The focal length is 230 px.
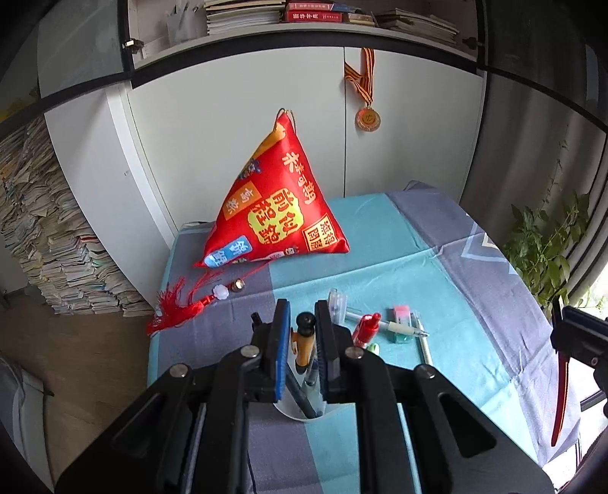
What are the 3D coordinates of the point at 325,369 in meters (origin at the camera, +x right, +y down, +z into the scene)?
(0.007, 0.041, 0.071)

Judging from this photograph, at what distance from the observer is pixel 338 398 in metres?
0.06

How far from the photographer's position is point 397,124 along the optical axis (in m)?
0.55

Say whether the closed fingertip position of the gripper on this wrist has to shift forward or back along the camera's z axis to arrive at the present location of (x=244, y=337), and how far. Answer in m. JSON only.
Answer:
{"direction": "forward", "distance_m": 0.126}

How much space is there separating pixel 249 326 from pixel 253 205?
0.475 ft

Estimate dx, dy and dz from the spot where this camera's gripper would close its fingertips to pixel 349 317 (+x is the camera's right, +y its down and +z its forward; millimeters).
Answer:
(53, 48, 135)

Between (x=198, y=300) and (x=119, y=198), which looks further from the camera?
(x=119, y=198)

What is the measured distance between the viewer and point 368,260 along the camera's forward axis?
0.33m

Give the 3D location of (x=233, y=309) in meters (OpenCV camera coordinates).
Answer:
(-0.093, 0.079, 0.285)

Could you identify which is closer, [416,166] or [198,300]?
[198,300]

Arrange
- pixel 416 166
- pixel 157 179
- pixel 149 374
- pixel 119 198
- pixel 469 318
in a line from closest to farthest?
pixel 149 374 < pixel 469 318 < pixel 119 198 < pixel 157 179 < pixel 416 166

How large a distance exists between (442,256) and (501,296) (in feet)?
0.41

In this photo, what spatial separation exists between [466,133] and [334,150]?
1.661 feet

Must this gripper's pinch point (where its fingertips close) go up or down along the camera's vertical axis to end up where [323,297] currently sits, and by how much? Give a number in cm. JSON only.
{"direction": "down", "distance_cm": 2.8}

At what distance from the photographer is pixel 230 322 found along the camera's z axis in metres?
0.27

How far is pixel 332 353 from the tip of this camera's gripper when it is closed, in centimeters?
5.6

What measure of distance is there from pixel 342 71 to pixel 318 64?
0.06 meters

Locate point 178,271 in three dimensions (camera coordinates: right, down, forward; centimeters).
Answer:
(-20.5, 3.8, 33.6)

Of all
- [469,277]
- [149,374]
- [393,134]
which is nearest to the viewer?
[149,374]

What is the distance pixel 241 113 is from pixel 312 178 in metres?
0.32

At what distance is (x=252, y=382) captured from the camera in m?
0.06

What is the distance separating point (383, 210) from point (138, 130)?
597 mm

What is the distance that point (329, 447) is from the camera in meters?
0.16

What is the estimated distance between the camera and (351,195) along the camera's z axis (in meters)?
0.69

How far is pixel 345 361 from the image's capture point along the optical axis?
7.3 centimetres

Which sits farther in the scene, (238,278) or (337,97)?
(337,97)

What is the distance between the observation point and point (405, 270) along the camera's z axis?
313 millimetres
